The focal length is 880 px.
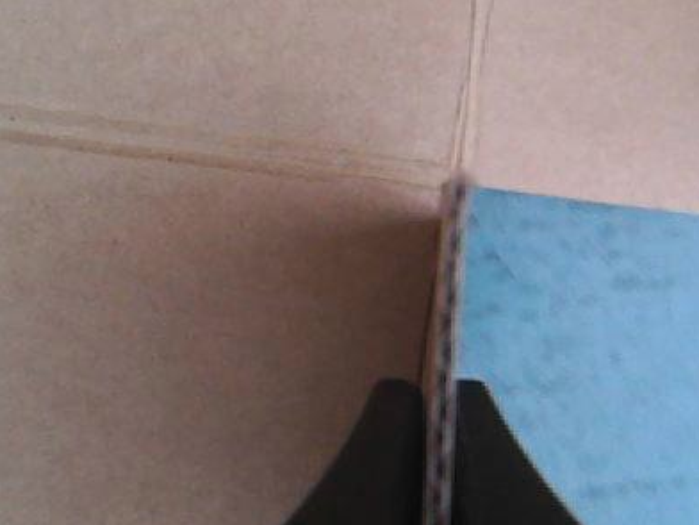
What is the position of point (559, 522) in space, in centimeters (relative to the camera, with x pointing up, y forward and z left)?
(-2.5, 8.5, -2.0)

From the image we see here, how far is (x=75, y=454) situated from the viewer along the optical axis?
0.19 metres

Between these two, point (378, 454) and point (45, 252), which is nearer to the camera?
point (378, 454)

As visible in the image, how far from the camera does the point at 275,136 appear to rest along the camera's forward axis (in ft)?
0.62

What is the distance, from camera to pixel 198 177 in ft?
0.61

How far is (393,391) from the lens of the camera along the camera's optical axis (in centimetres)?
11.5

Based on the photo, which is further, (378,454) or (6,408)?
(6,408)

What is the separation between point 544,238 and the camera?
7.78 inches

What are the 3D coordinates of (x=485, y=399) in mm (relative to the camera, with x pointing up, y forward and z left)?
(-17, 112, -17)

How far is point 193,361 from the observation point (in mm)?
193

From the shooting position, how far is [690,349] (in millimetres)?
209

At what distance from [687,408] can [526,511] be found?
142 millimetres

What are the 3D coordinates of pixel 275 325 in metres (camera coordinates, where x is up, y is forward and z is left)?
(-0.014, 0.193, 0.016)

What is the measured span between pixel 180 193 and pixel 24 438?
0.06 metres

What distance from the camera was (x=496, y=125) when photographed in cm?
19.2

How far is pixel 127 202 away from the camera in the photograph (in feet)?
0.61

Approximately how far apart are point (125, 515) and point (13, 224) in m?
0.07

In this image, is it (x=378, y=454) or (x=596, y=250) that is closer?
(x=378, y=454)

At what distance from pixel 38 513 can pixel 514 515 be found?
138 millimetres

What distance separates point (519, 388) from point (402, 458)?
0.367 ft

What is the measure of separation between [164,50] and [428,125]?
57 millimetres
